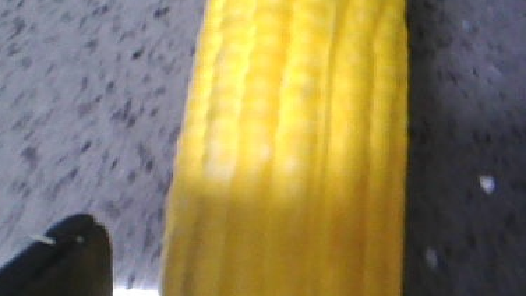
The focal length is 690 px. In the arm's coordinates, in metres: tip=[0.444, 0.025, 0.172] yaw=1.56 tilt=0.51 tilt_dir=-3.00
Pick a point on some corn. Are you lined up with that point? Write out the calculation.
Corn: at (283, 282)
Going straight down, the gripper lands at: (343, 252)
Gap right in the picture ≈ -0.011 m
Gap up in the picture ≈ -0.004 m
Picture right, in the arm's axes = (cos(yaw), sin(yaw)) = (cos(1.56), sin(1.56)) = (0.011, 1.000)
Picture up, in the arm's axes = (-sin(yaw), cos(yaw)) = (-1.000, 0.011)
Move = gap right * picture right + gap up * picture up = -0.011 * (0.011, 1.000) + (-0.004) * (-1.000, 0.011) = (0.004, -0.011) m
Target = tip + move = (0.444, 0.025) + (0.004, -0.011) = (0.448, 0.014) m
Length of the move = sqrt(0.004^2 + (-0.011)^2) = 0.012 m
Lined up (within 0.02 m)? 0.012 < 0.02, so yes
